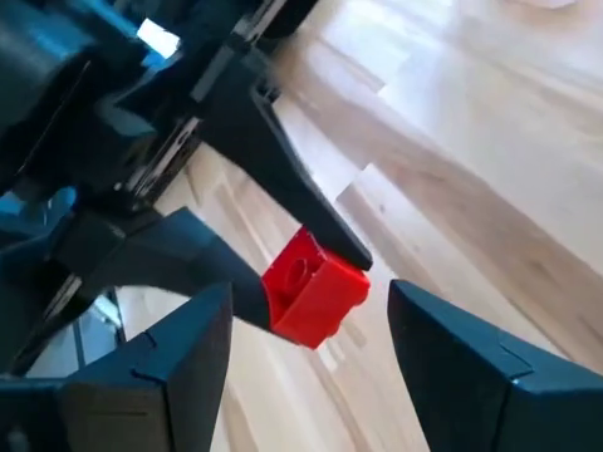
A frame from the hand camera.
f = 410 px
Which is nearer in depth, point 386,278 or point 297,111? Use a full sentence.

Of point 386,278 and point 297,111, the shallower in depth is point 386,278.

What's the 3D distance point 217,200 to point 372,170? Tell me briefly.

Straight-line distance, point 217,200 to point 372,170: 7.6 in.

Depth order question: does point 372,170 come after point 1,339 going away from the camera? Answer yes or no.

yes

